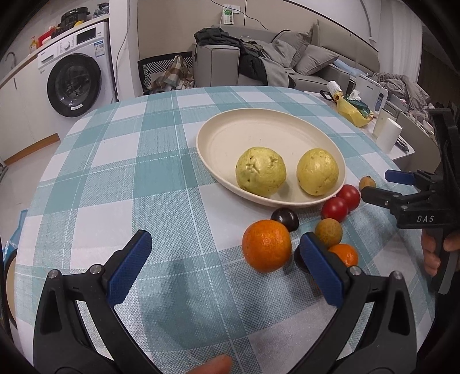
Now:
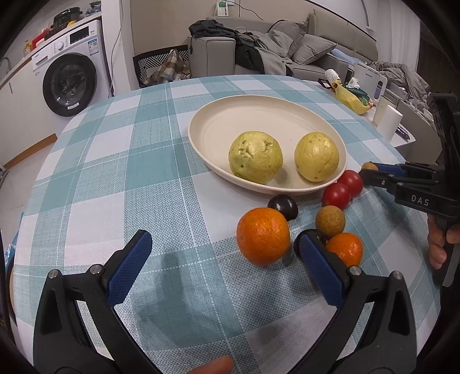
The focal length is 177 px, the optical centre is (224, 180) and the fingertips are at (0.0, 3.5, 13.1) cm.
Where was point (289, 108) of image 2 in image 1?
[292, 123]
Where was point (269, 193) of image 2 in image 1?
[273, 205]
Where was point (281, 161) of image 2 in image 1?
[284, 176]
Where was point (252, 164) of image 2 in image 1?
[258, 179]
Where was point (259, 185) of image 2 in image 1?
[263, 198]
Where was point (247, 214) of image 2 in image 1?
[253, 225]
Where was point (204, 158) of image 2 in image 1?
[211, 170]
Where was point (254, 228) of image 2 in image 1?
[259, 238]
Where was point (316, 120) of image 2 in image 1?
[317, 135]
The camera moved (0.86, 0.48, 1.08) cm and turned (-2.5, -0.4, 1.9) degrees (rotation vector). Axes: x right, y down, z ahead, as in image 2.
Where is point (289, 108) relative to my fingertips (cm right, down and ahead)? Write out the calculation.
In image 1: (292, 123)
Lens distortion: too large to triangulate
Depth by eye ~ 29.7 cm
Right of the camera ~ 12.0 cm
Down from the camera ~ -13.4 cm
Offset = (right, down, depth) - fingertips = (12.0, -13.4, 29.7) - (0.0, 3.5, 13.1) = (12.0, -16.9, 16.6) cm
If I closed now, would that point be between the fingertips? no
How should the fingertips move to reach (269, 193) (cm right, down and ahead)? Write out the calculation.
In image 1: (273, 205)
Lens distortion: small
Without the rotation = (273, 205) rotated by (2.5, 0.4, -1.9) degrees = (275, 196)
Shift in x = 275 - 269 = 6 px, too small to triangulate
Depth by eye ~ 16.6 cm
Right of the camera = (x - centre x) * depth / focal length = (269 - 224) * 16.6 / 177 = 4.2 cm
Down from the camera = (y - centre y) * depth / focal length = (193 - 180) * 16.6 / 177 = 1.2 cm
Offset = (right, down, depth) - fingertips = (4.2, 1.2, 16.6) - (0.0, 3.5, 13.1) = (4.2, -2.3, 3.5) cm
If I closed now, would that point be between the fingertips? no
